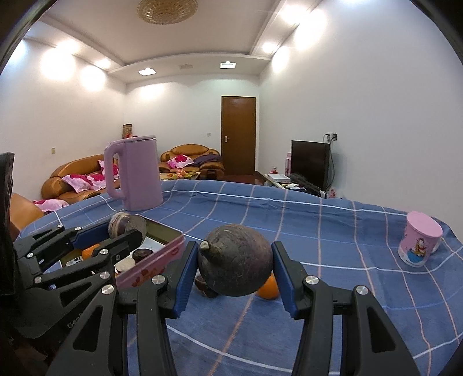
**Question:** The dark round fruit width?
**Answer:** 4.5 centimetres.

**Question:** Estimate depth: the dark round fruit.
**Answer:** 9.1 centimetres.

